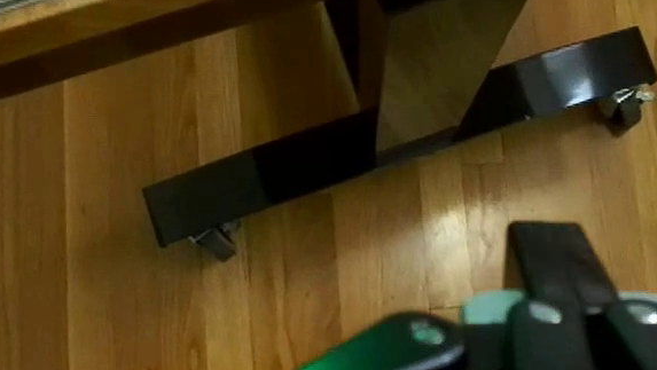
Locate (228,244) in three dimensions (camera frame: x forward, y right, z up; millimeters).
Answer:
(1052, -122, -74)

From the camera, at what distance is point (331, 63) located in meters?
1.123

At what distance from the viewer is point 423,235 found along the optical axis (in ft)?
3.547

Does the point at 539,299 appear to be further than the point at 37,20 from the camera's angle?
No

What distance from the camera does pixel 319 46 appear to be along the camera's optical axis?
1128mm

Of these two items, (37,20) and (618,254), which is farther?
(618,254)

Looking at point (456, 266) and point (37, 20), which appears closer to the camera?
point (37, 20)

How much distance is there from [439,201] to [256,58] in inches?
12.12

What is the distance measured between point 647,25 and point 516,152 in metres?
0.256

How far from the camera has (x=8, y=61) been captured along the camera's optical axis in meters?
0.349

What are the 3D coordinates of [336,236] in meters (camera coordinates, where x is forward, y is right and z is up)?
(1.084, 0.011, -0.067)

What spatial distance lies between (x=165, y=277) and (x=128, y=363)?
0.114 meters

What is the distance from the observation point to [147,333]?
1071 millimetres

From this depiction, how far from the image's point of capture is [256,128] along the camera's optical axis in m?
1.112

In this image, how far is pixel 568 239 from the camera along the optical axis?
0.155 metres

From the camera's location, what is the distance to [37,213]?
1.104m

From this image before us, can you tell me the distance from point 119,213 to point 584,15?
669 mm

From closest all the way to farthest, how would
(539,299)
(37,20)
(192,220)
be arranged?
(539,299), (37,20), (192,220)

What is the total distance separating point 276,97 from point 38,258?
1.196 feet

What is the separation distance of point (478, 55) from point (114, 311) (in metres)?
0.641

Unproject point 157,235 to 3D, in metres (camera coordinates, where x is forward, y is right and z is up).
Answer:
(0.992, -0.197, -0.059)

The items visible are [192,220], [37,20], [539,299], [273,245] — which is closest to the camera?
[539,299]

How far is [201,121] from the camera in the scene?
111.6 centimetres
